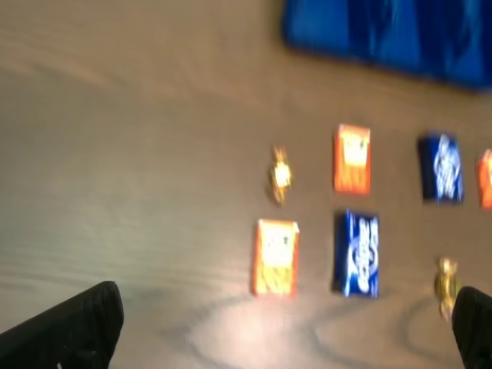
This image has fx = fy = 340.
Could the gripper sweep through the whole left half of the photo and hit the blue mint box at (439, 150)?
no
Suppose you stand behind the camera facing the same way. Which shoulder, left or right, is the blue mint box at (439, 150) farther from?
left
